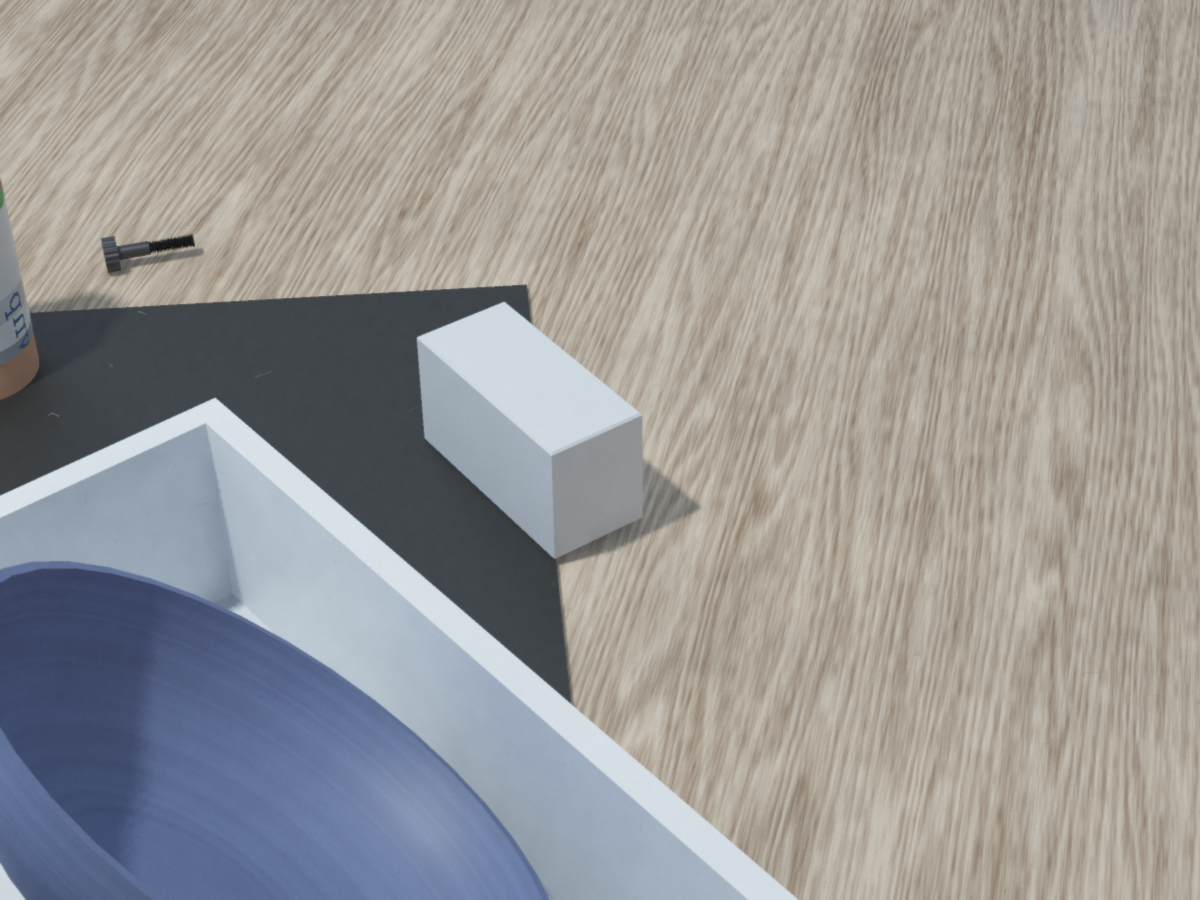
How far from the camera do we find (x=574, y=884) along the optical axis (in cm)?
60.2

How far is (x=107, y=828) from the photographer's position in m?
0.550

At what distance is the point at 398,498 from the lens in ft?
2.510

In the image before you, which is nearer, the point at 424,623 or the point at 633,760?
the point at 633,760

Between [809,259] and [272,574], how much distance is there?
0.986 feet

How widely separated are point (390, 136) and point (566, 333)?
17.4 cm

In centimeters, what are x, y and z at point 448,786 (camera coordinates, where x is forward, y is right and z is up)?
(60.4, -4.2, -9.4)

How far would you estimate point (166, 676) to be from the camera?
23.42 inches

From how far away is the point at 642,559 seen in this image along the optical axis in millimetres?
742

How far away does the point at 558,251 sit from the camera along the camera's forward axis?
2.932ft

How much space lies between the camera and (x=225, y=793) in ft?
1.946

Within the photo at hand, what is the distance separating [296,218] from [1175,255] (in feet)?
1.202

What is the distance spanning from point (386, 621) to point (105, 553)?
0.345 ft

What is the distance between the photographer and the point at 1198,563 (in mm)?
737

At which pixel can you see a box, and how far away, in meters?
(531, 428), 0.720 meters

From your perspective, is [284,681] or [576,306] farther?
[576,306]

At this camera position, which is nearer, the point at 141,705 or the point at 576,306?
the point at 141,705

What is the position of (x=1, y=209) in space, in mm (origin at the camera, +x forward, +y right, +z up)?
(781, -216, 87)
